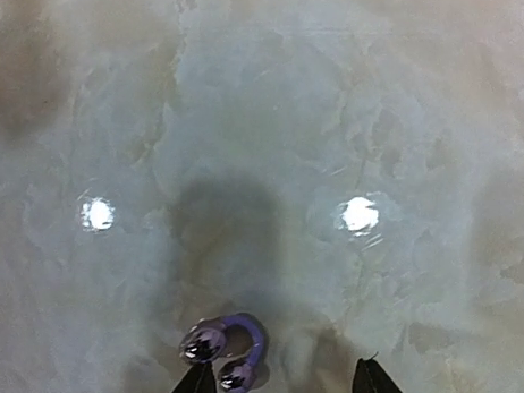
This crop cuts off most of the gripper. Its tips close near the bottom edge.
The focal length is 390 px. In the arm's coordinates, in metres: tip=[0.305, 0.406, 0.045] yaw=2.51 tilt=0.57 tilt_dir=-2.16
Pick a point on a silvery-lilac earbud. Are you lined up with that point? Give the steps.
Silvery-lilac earbud: pixel (203, 345)
Going straight down, the gripper lands at: (286, 343)
Gap right in the image ≈ -0.027 m
Gap up in the image ≈ 0.003 m
Image right, in the arm's axes = (cos(yaw), sin(yaw)) = (cos(2.51), sin(2.51)) = (-0.807, 0.590)
Image up, in the arm's axes = (-sin(yaw), cos(yaw)) = (-0.590, -0.807)
Move = gap right * image right + gap up * image up = -0.027 * (-0.807, 0.590) + 0.003 * (-0.590, -0.807) = (0.020, -0.018) m
Goal = tip + move = (0.305, 0.406) + (0.020, -0.018) = (0.325, 0.388) m
Length of the move = sqrt(0.020^2 + (-0.018)^2) = 0.027 m
Lined up (within 0.02 m)? 0.027 >= 0.02, so no
